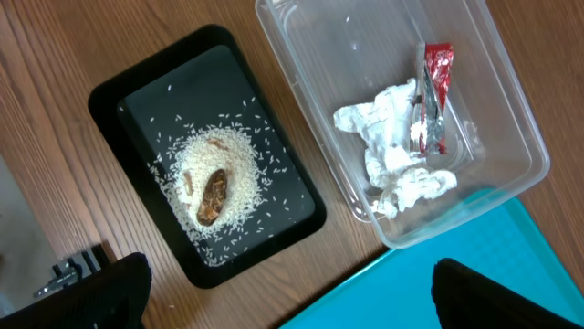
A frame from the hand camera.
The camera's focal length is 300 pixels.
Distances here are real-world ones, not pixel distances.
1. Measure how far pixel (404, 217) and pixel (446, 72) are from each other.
7.3 inches
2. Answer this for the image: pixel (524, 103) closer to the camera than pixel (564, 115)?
yep
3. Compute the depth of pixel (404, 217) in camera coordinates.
15.5 inches
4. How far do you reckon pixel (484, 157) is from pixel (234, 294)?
14.7 inches
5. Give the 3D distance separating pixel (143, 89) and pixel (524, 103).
16.6 inches
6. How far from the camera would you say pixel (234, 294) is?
15.5 inches
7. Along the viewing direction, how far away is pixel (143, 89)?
14.5 inches
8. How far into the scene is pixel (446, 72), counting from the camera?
13.2 inches
